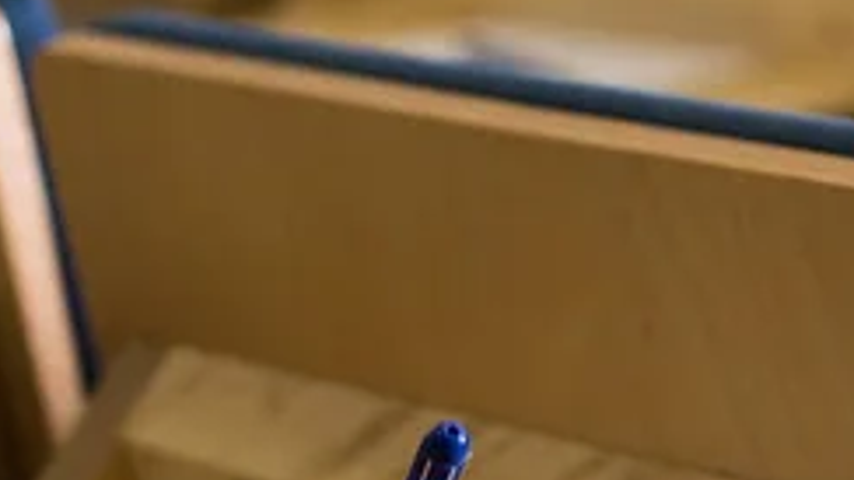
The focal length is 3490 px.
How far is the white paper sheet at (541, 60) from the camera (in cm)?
250.3
